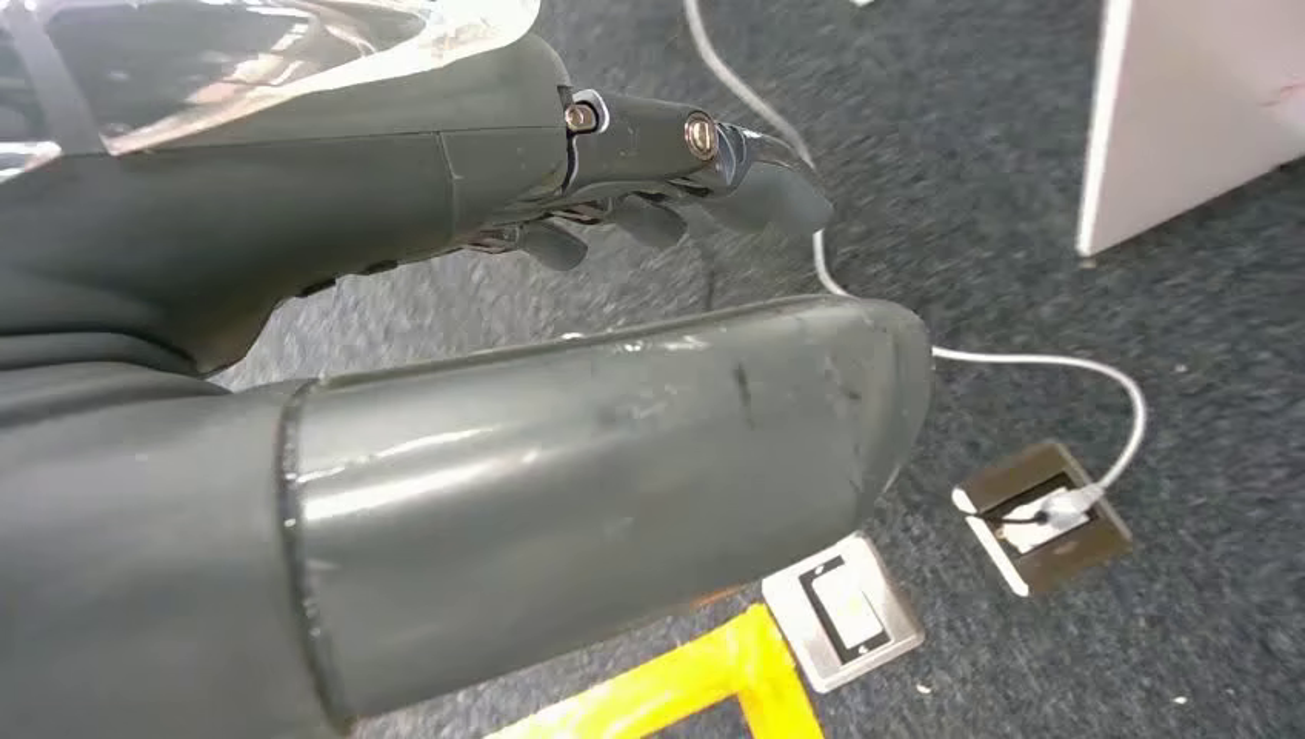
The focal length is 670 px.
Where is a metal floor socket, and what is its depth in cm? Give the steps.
Pixel: (845, 616)
Endpoints: (787, 641), (891, 585)
Size in pixels = sqrt((891 - 787)^2 + (641 - 585)^2) = 118 px
Physical size ≈ 11.6 cm
Distance from the camera = focal length * physical size / size in pixels = 670 * 11.6 / 118 = 65.9 cm
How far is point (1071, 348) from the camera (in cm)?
69.1
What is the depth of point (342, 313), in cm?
91.3
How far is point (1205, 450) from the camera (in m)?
0.626
